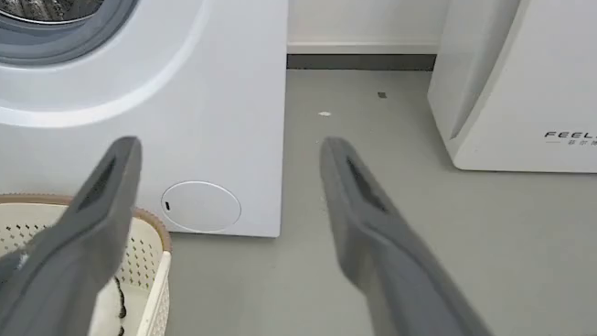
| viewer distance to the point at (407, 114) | 971mm. |
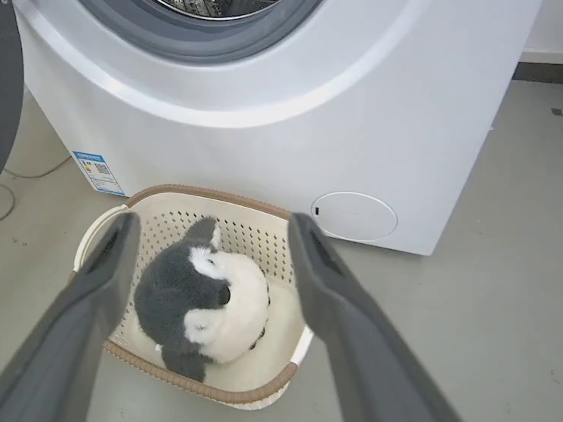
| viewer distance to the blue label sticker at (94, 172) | 649mm. |
